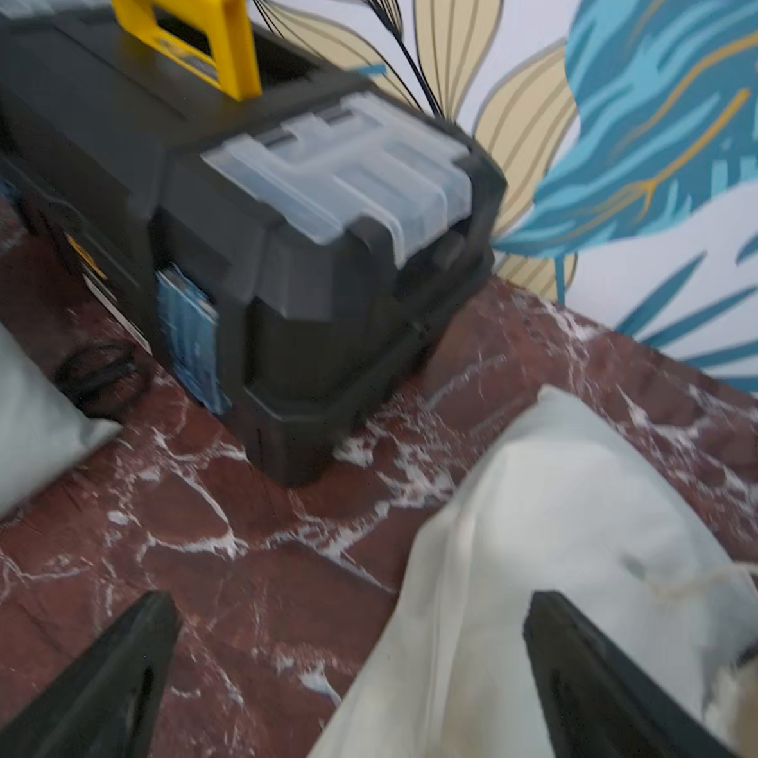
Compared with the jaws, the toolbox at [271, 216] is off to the left.
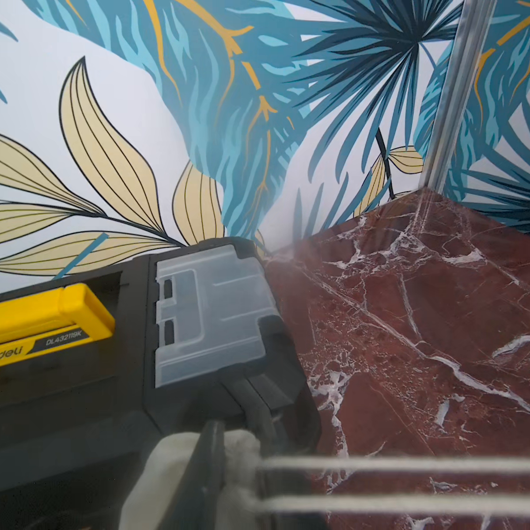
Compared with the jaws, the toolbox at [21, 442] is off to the left.
